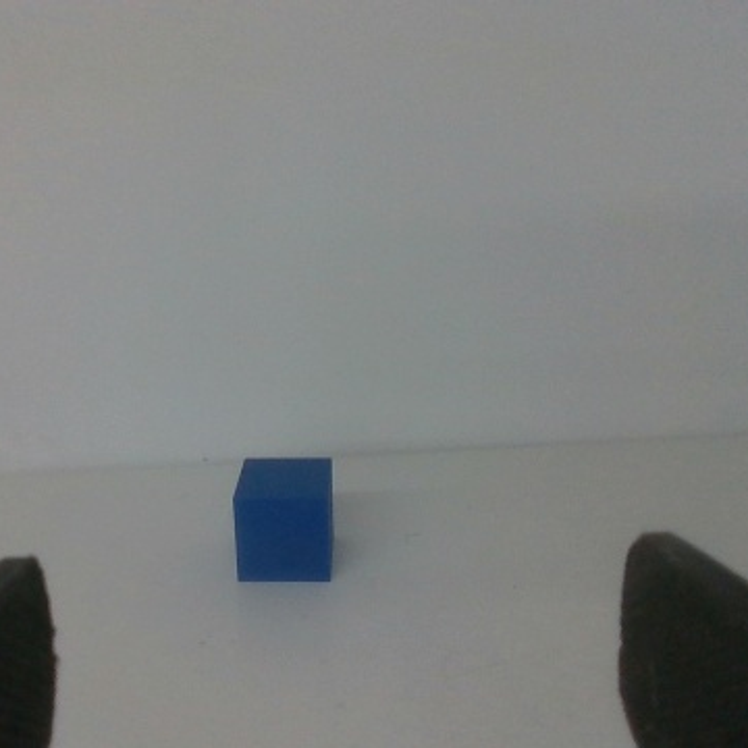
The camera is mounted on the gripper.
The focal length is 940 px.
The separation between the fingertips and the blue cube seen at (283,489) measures 15 inches.
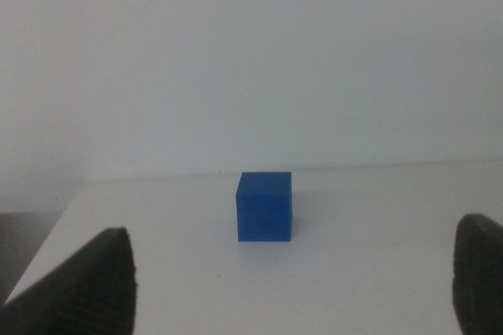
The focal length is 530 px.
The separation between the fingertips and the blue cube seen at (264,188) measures 15 inches.
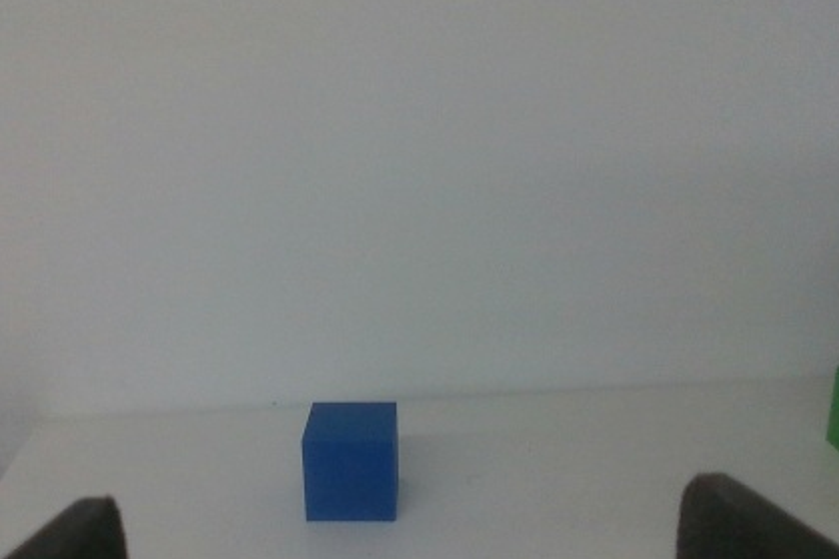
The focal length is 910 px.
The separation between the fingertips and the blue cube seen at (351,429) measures 15 inches.
